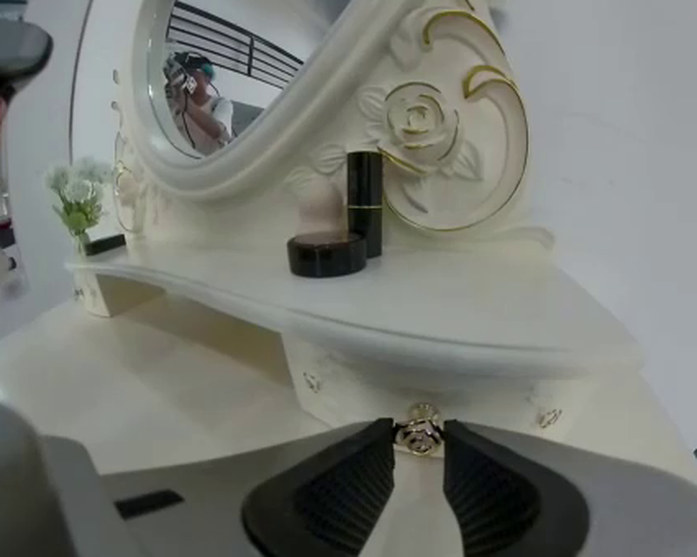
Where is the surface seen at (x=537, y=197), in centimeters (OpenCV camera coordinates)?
(14.0, -6.8, 14.9)

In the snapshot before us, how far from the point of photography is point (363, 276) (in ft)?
0.48

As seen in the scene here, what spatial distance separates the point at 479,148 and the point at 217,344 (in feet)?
1.00

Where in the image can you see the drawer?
[379, 382]

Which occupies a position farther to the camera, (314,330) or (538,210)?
(538,210)

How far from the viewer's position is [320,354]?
13.4 cm

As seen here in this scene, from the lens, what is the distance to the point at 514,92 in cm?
12.7

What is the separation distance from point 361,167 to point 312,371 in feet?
0.44

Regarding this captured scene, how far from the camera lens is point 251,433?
157mm

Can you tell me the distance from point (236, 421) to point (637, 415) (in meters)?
0.32

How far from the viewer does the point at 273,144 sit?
8.78 inches

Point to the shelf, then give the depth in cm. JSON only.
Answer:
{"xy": [432, 320], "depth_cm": 9.2}

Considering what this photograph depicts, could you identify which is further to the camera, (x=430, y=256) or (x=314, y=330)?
(x=430, y=256)

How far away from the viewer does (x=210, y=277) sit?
0.16 meters

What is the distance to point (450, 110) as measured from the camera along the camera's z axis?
0.15m

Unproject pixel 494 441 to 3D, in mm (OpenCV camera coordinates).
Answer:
(51, 61, 68)

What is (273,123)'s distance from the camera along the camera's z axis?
0.705 feet

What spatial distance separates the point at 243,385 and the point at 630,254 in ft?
1.19
